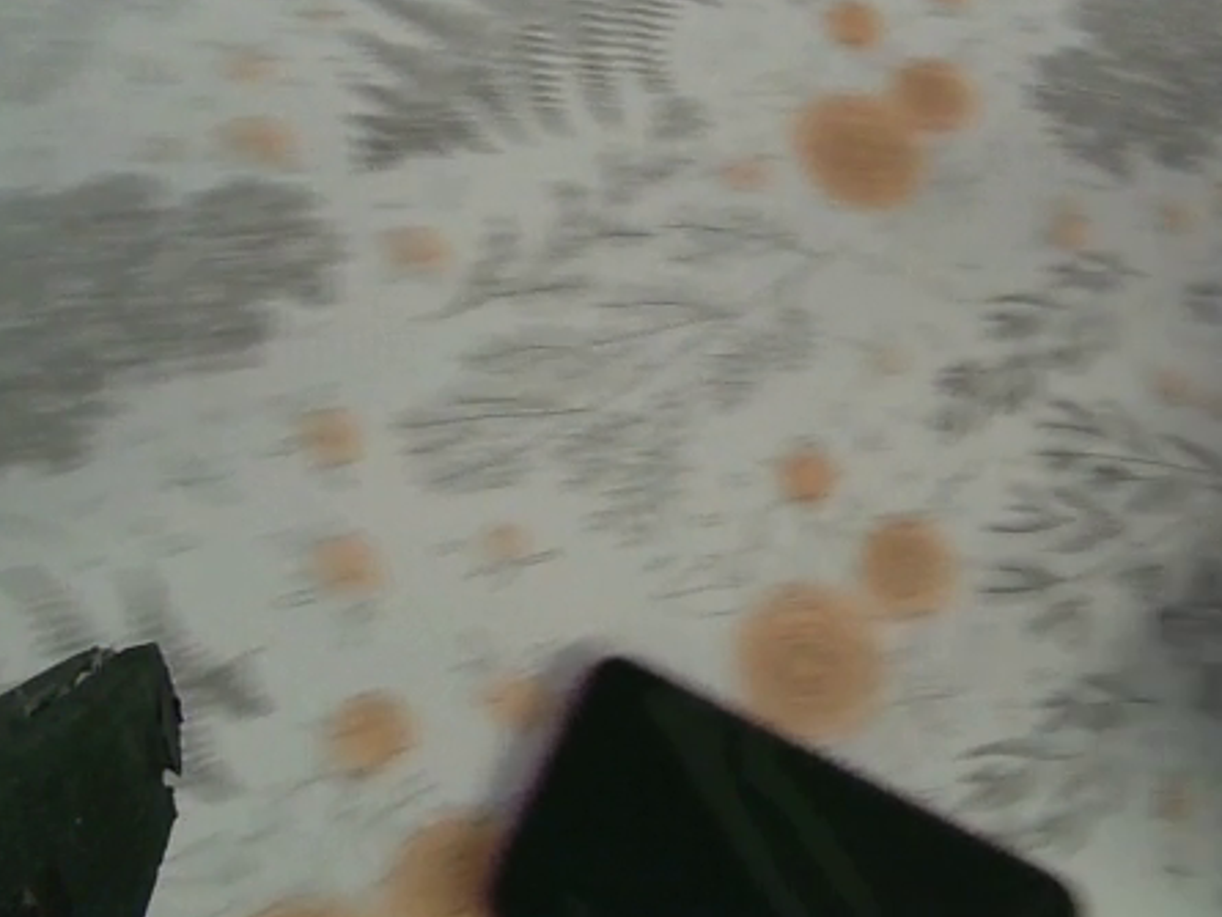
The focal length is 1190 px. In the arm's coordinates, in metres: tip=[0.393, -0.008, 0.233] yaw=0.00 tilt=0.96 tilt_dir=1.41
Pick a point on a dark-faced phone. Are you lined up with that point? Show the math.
Dark-faced phone: pixel (698, 836)
Going straight down, the gripper lands at: (529, 863)
Gap right in the image ≈ 0.041 m
Gap up in the image ≈ 0.007 m
Image right, in the arm's axes = (cos(yaw), sin(yaw)) = (cos(0.00), sin(0.00)) = (1.000, 0.000)
Image up, in the arm's axes = (-sin(yaw), cos(yaw)) = (0.000, 1.000)
Move = gap right × image right + gap up × image up = 0.041 × (1.000, 0.000) + 0.007 × (0.000, 1.000) = (0.041, 0.007) m
New position = tip + move = (0.393, -0.008) + (0.041, 0.007) = (0.434, -0.001) m
Length of the move = √(0.041² + 0.007²) = 0.042 m
Lined up (within 0.02 m)? 0.042 ≥ 0.02, so no
